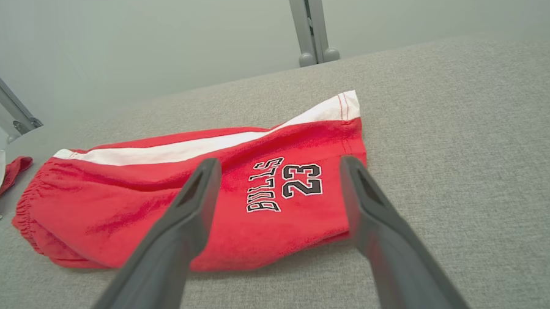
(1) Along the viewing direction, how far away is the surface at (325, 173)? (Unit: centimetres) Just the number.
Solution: 24.3
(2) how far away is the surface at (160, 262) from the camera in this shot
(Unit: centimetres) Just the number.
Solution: 6.9
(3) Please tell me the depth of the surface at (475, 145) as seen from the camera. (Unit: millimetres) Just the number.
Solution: 251
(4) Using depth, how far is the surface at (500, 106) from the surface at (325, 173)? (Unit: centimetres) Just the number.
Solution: 18.1
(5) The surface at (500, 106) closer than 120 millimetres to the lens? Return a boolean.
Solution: False
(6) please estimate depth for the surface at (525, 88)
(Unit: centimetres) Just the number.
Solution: 28.8
